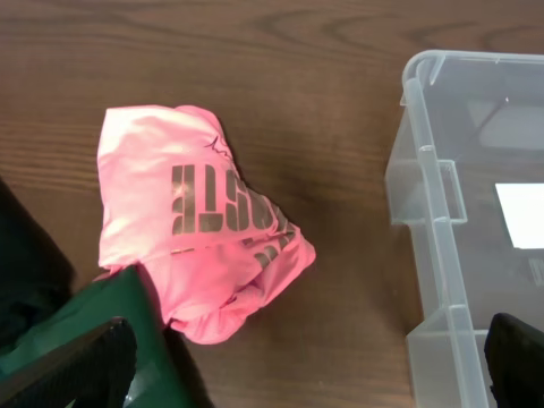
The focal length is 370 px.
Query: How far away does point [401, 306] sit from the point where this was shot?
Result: The depth is 31.6 centimeters.
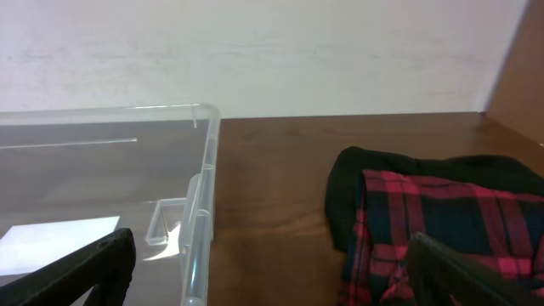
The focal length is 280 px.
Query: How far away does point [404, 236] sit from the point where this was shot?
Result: The depth is 24.4 centimeters.
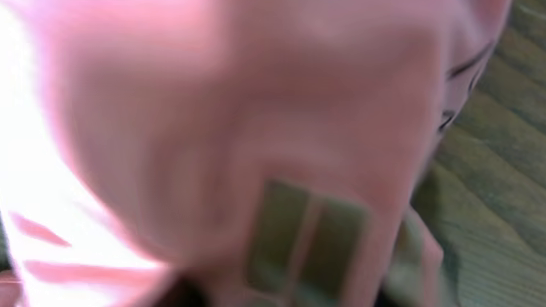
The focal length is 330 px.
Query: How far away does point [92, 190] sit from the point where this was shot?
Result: The depth is 10.1 centimeters.
